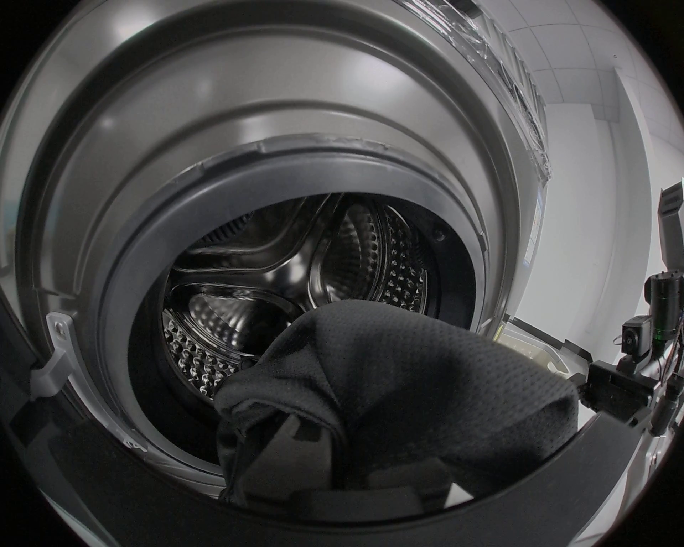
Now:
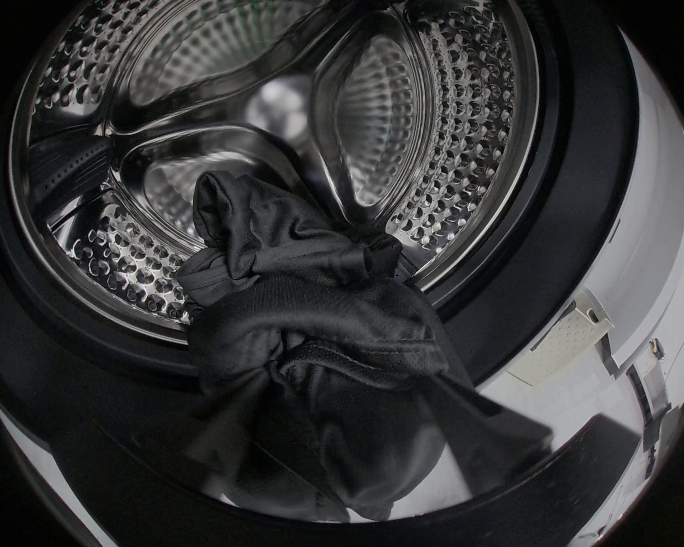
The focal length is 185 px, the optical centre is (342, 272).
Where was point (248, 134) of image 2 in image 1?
[268, 289]
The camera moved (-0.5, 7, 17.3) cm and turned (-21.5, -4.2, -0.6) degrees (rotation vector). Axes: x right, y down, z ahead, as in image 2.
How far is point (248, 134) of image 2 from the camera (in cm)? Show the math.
In image 1: (268, 289)
Lens distortion: too large to triangulate
Depth ≈ 18.1 cm
